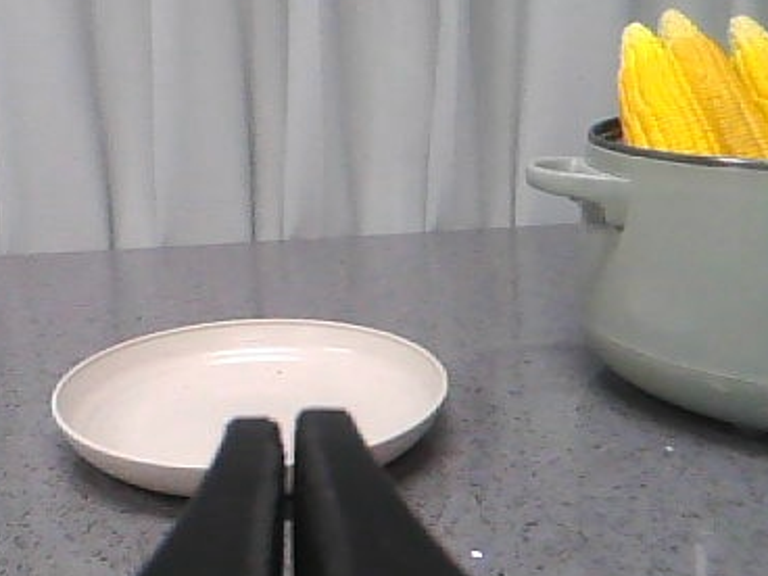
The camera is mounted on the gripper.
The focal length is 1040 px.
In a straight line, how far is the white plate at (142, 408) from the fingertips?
416 mm.
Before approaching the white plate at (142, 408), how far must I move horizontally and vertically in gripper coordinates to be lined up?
Left: 65 mm, down: 209 mm.
